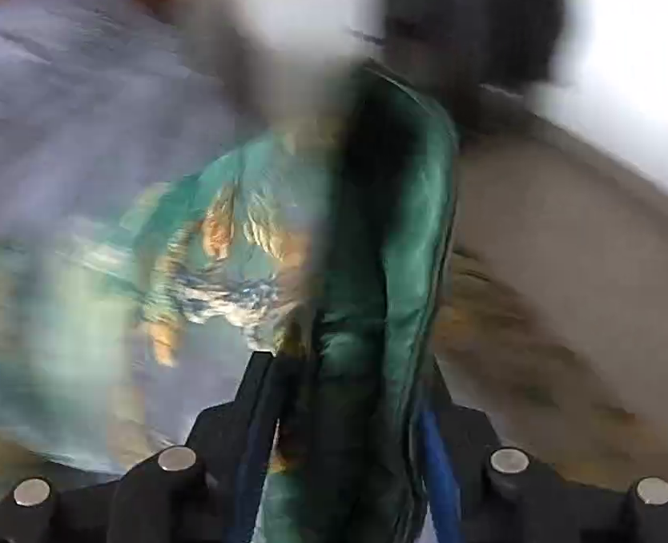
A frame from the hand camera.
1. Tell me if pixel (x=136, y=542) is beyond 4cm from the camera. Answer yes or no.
yes
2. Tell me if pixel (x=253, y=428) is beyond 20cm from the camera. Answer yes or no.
no
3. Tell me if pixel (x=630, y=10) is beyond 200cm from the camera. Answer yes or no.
no
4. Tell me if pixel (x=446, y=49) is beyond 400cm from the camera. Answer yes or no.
no
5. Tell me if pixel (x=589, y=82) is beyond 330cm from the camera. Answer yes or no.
no
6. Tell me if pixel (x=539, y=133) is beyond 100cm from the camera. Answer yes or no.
yes
